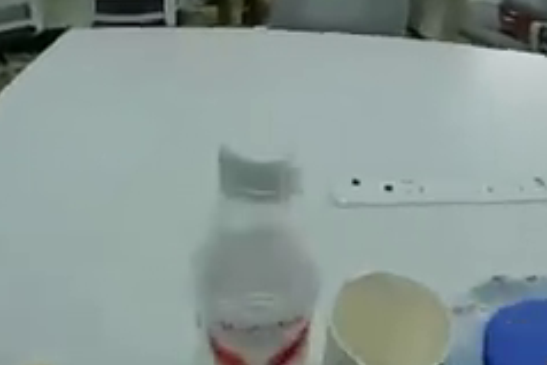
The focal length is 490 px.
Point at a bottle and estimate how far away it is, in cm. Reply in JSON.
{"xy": [253, 265], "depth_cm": 18.8}
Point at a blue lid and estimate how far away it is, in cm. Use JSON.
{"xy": [534, 334], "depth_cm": 30.8}
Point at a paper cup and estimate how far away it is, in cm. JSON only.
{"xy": [391, 322], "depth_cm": 25.5}
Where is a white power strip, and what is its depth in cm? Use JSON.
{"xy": [350, 191], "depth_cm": 47.2}
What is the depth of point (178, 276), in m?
0.351
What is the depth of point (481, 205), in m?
0.474
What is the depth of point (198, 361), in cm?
28.6
